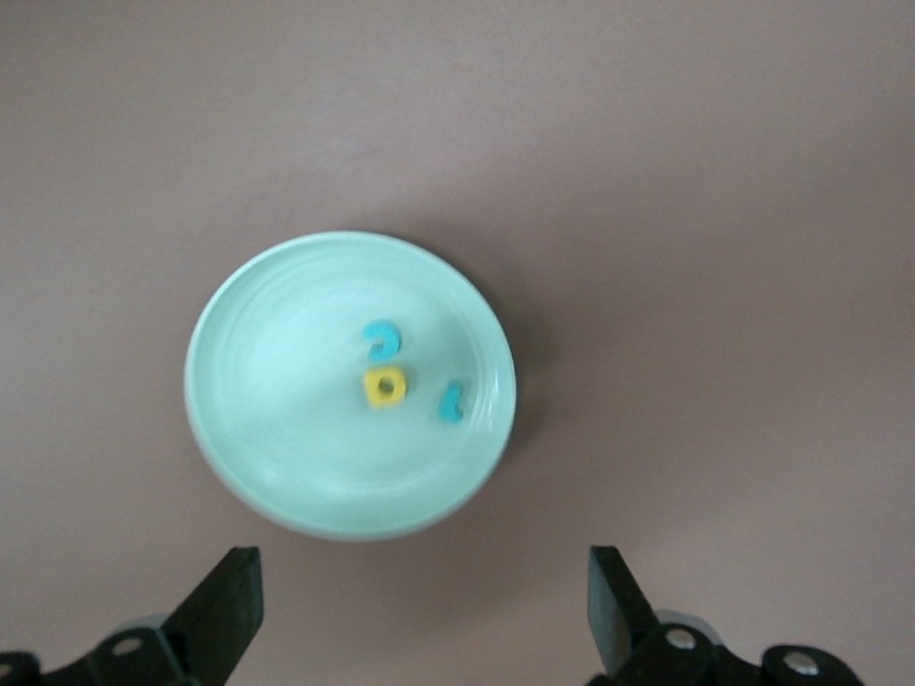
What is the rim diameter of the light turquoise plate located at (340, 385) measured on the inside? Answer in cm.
about 19 cm
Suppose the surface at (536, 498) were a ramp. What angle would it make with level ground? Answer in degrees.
about 0°
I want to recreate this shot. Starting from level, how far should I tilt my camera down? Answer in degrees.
about 74°
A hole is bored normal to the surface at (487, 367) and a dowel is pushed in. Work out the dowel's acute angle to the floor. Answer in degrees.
about 61°
